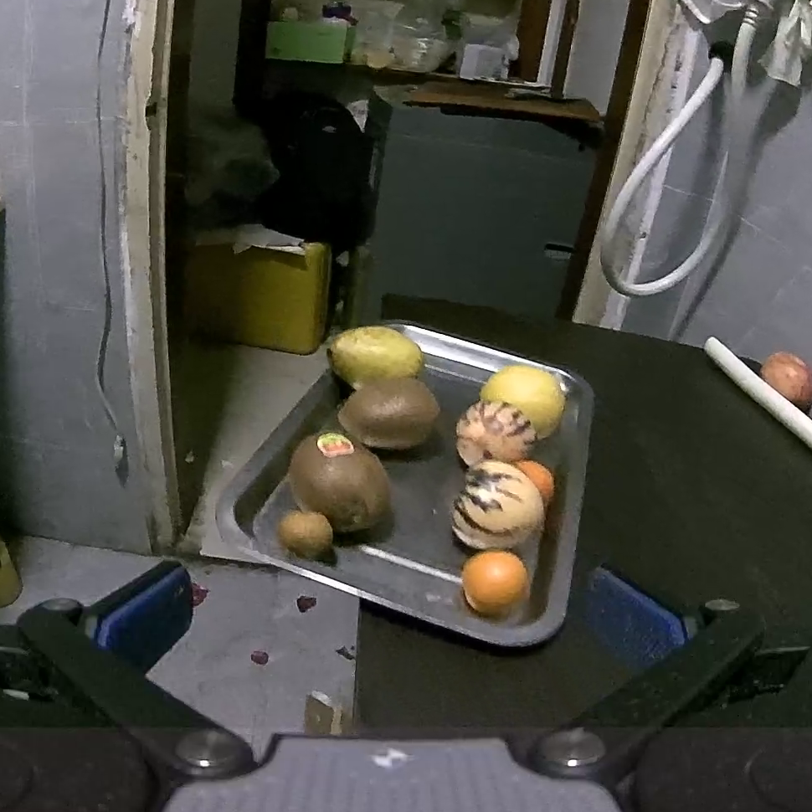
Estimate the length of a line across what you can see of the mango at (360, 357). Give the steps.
Physical size ≈ 6.6 cm
Edge pixels: (330, 363), (418, 346)
Size in the image = √((418 − 330)² + (363 − 346)²) = 90 px
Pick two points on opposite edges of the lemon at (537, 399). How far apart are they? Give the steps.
Physical size ≈ 5.7 cm
Edge pixels: (497, 371), (562, 416)
Size in the image = √((562 − 497)² + (416 − 371)²) = 79 px
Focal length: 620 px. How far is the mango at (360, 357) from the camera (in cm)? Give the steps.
Distance from the camera = focal length × physical size ÷ size in the image = 620 × 6.6 ÷ 90 = 45.5 cm
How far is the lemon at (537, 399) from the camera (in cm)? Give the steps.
Distance from the camera = focal length × physical size ÷ size in the image = 620 × 5.7 ÷ 79 = 44.7 cm
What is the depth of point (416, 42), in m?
1.76
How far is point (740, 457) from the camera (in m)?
0.49
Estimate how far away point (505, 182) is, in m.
1.18
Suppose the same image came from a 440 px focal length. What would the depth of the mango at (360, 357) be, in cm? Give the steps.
Distance from the camera = focal length × physical size ÷ size in the image = 440 × 6.6 ÷ 90 = 32.3 cm
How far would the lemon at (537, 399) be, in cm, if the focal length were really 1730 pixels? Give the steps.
Distance from the camera = focal length × physical size ÷ size in the image = 1730 × 5.7 ÷ 79 = 124.8 cm
